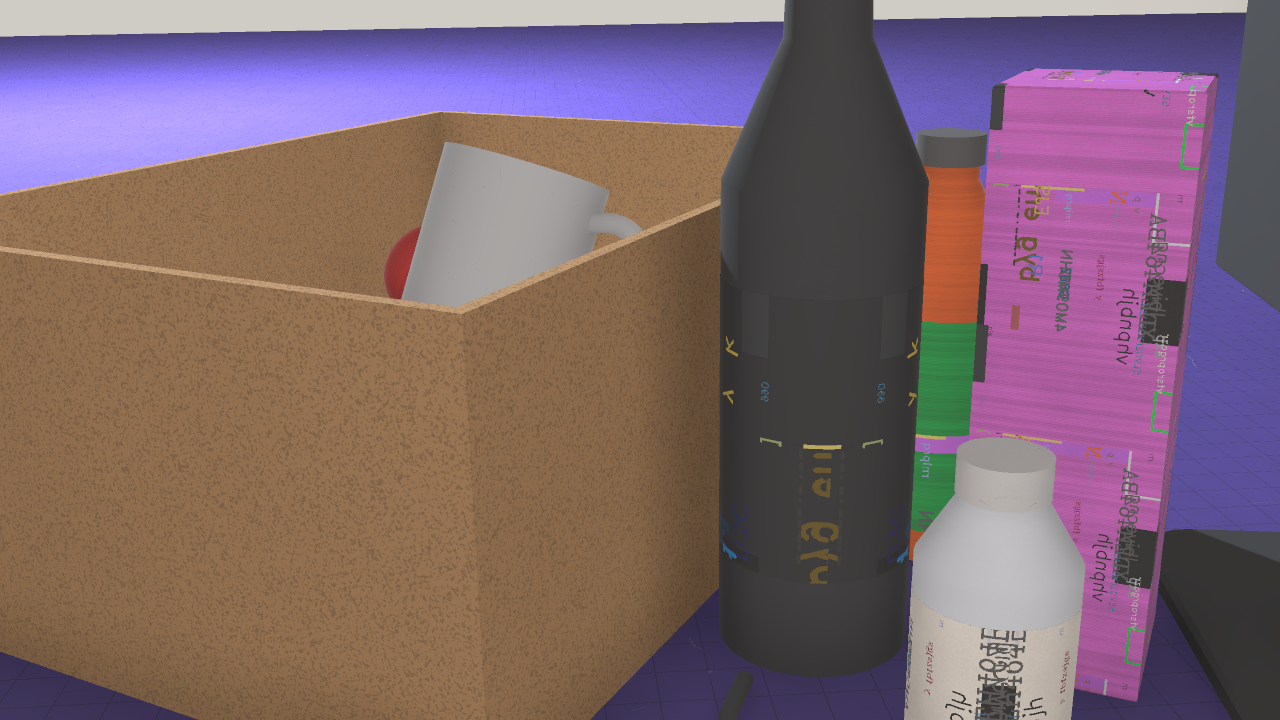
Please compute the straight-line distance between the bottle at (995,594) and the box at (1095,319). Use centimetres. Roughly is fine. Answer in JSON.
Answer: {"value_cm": 11}
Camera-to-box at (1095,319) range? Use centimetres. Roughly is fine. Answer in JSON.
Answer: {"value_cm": 45}
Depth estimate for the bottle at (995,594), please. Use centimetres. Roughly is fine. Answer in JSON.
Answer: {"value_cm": 39}
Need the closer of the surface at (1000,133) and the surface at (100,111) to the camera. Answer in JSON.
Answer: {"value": "surface at (1000,133)"}
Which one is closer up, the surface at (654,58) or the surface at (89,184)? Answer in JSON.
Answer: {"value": "surface at (89,184)"}
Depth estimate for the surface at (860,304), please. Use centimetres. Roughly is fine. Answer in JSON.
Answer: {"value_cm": 45}
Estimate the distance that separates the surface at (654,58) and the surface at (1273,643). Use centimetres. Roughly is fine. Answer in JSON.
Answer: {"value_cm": 296}
